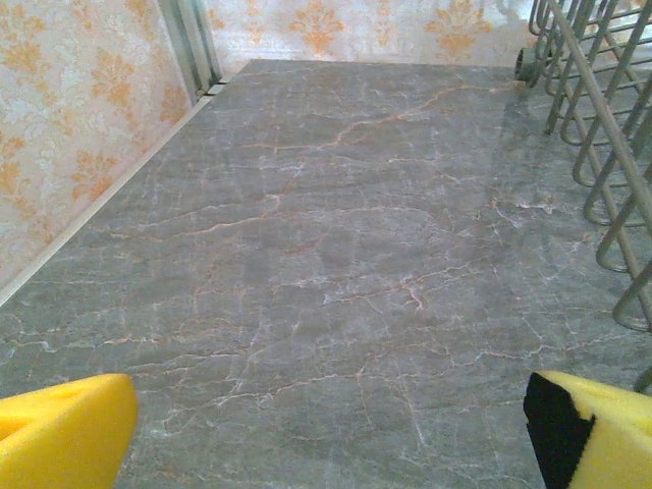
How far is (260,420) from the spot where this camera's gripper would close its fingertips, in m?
0.09

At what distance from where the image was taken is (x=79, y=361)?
0.654 ft

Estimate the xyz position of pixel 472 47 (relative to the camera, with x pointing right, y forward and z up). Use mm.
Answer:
(149, 392, 195)

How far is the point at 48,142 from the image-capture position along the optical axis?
321 mm

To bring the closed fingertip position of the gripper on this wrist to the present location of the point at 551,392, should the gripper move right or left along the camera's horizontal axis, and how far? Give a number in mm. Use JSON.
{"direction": "right", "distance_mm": 46}

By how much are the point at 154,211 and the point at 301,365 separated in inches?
6.36

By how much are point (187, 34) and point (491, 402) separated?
1.511 feet

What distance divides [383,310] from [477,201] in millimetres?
106

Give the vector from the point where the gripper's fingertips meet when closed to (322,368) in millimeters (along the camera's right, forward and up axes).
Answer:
(-1, 92, -22)

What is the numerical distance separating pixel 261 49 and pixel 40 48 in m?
0.22

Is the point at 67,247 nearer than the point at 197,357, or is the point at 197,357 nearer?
the point at 197,357

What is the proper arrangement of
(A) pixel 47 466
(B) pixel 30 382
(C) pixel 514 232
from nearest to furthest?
1. (A) pixel 47 466
2. (B) pixel 30 382
3. (C) pixel 514 232

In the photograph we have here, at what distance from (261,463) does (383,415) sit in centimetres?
5.3

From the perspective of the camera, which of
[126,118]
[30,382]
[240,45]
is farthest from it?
[240,45]

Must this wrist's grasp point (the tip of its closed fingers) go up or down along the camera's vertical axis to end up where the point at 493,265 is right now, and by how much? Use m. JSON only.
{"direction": "up", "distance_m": 0.024}

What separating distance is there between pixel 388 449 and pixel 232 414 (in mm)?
67

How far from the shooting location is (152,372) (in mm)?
191

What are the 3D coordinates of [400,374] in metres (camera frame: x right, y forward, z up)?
(0.036, 0.180, -0.058)

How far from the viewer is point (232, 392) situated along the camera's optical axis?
0.18m

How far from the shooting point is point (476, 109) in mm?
338

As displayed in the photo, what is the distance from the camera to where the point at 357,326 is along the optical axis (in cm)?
20.0

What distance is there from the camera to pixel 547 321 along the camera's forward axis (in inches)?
7.54

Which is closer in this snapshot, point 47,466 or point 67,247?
point 47,466

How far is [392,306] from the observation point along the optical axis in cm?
20.6

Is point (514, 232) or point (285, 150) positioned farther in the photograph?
point (285, 150)

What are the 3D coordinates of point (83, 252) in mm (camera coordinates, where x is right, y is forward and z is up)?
(-153, 256, -4)

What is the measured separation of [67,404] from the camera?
0.08m
